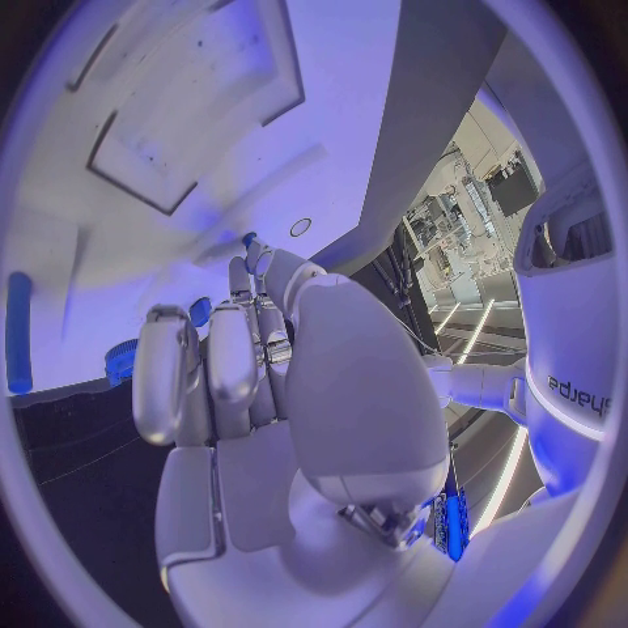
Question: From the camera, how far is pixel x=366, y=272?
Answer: Approximately 66.2 cm.

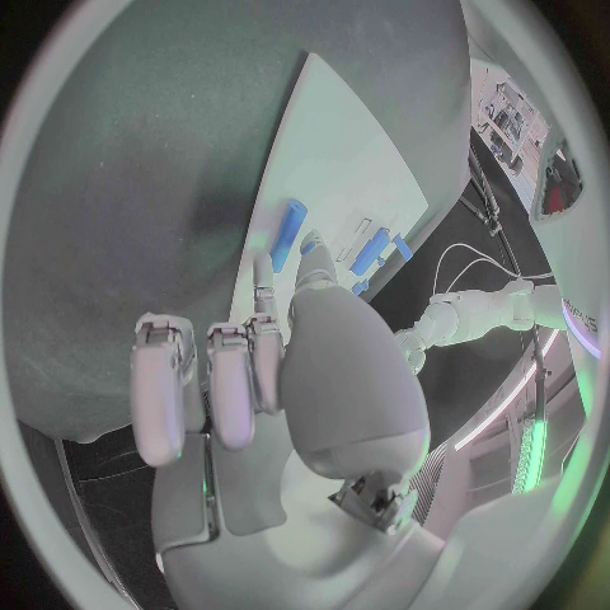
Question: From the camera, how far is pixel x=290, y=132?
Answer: Approximately 7.4 cm.

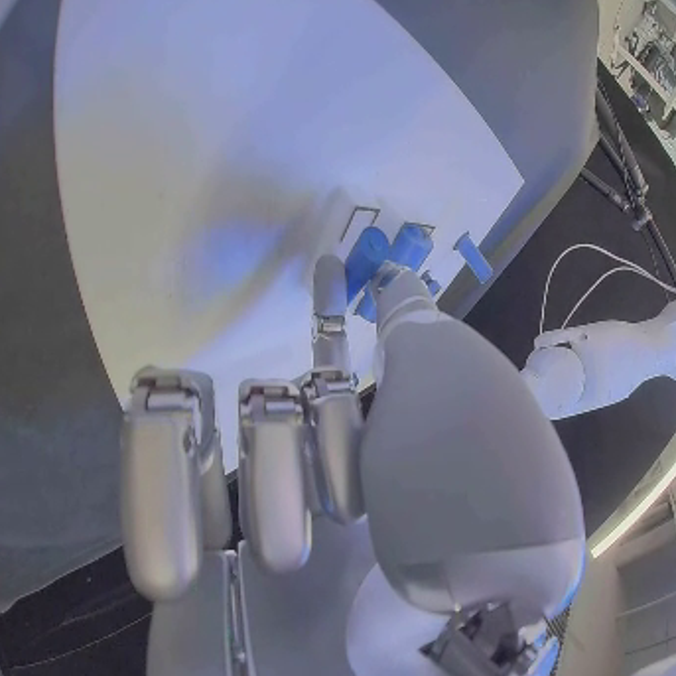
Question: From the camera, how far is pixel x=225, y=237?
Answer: Approximately 10.3 cm.

